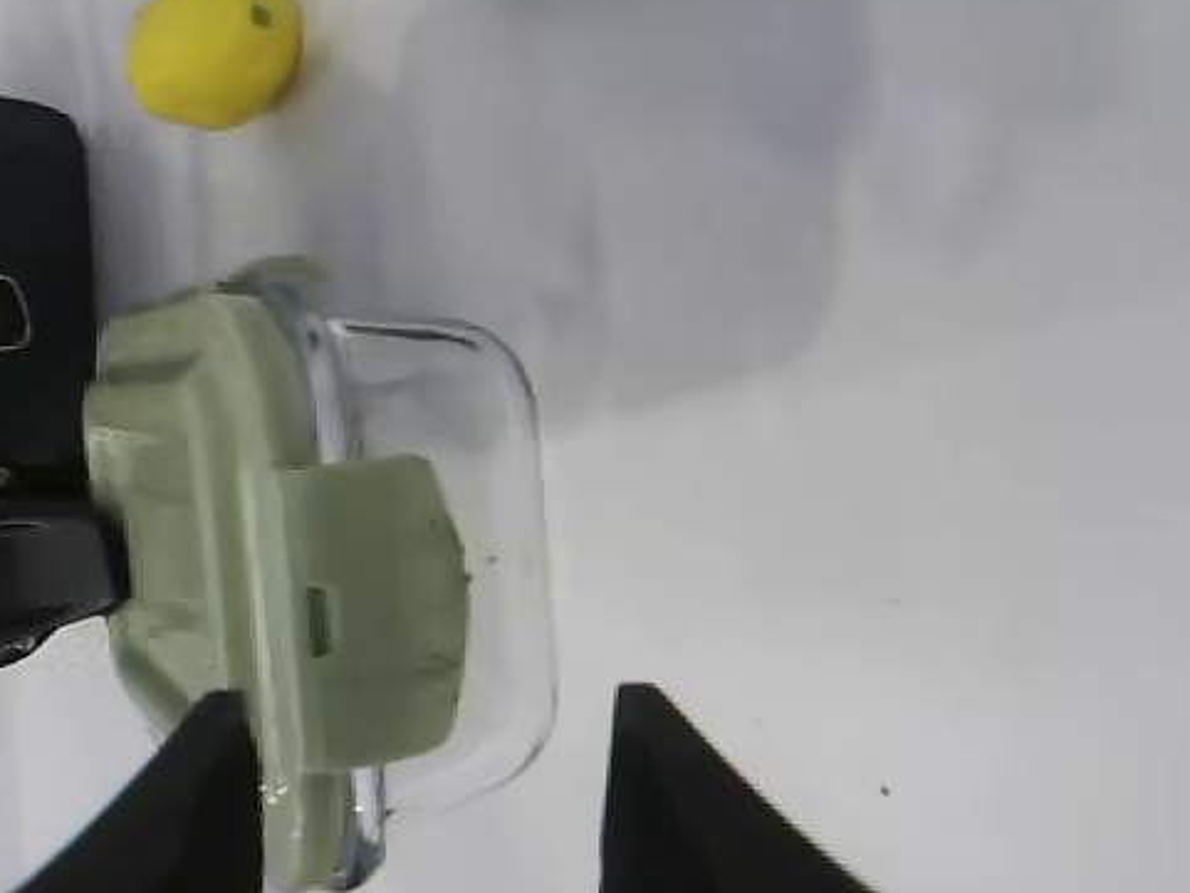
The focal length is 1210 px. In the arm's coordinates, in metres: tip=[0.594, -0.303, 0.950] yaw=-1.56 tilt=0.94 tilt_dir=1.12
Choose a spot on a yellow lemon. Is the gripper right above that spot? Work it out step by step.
Yellow lemon: pixel (216, 43)
Where the gripper would land: (1111, 611)
Error right in the picture ≈ -0.262 m
Error up in the picture ≈ 0.163 m
Picture right, in the arm's axes = (cos(yaw), sin(yaw)) = (cos(-1.56), sin(-1.56)) = (0.011, -1.000)
Picture up, in the arm's axes = (-sin(yaw), cos(yaw)) = (1.000, 0.011)
Move = error right × picture right + error up × picture up = -0.262 × (0.011, -1.000) + 0.163 × (1.000, 0.011) = (0.160, 0.264) m
New position = tip + move = (0.594, -0.303) + (0.160, 0.264) = (0.754, -0.039) m
Distance to move = √(0.160² + 0.264²) = 0.309 m
Lined up (within 0.02 m)? 0.309 ≥ 0.02, so no
